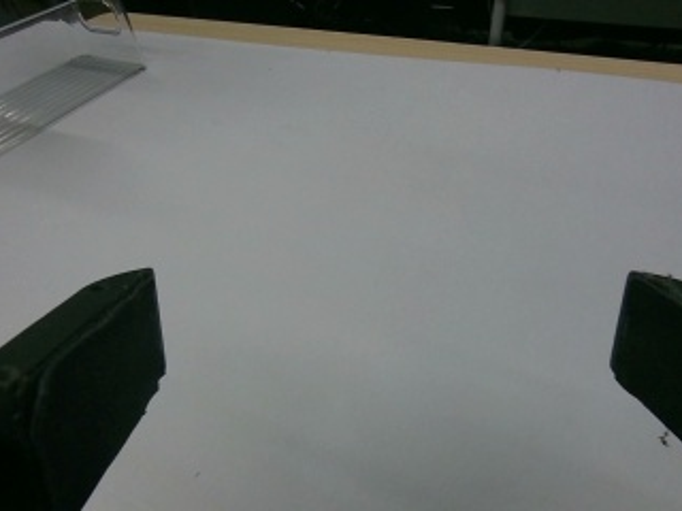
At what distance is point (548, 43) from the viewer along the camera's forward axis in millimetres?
1722

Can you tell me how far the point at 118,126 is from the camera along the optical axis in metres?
0.358

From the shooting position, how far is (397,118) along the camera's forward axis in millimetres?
330

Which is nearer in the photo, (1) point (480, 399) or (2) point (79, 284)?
(1) point (480, 399)

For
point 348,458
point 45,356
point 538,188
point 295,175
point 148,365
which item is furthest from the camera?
point 295,175

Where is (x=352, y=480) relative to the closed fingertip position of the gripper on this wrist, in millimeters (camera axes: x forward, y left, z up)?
(47, 6, -70)

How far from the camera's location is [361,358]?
19.3 cm

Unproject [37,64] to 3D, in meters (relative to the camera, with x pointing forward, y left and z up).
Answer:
(0.392, 0.259, 0.163)

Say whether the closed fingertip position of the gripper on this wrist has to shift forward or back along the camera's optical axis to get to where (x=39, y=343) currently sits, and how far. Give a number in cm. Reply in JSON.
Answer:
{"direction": "back", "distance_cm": 4.9}

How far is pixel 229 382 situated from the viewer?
0.191 metres

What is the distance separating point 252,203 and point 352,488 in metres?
0.171

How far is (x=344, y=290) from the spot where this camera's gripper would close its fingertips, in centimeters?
10.9

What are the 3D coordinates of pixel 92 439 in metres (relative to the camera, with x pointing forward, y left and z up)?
(0.067, 0.036, -0.027)

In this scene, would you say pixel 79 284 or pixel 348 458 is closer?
pixel 348 458

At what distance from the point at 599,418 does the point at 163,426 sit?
0.165 meters

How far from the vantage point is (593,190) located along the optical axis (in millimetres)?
256

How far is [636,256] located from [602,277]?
0.078 feet

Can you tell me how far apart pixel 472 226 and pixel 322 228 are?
0.080 m

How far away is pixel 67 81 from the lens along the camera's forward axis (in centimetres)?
42.1

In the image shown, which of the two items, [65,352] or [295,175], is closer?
[65,352]

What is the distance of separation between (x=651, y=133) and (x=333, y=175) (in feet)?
0.666

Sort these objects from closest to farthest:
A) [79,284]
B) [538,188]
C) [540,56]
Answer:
[79,284]
[538,188]
[540,56]

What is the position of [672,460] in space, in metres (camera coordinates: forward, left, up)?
(0.155, -0.113, -0.070)

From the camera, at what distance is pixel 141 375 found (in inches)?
3.15

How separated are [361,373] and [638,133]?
0.798ft

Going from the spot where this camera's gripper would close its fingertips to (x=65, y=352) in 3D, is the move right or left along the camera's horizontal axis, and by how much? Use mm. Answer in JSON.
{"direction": "left", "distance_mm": 47}

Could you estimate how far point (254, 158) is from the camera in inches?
12.18
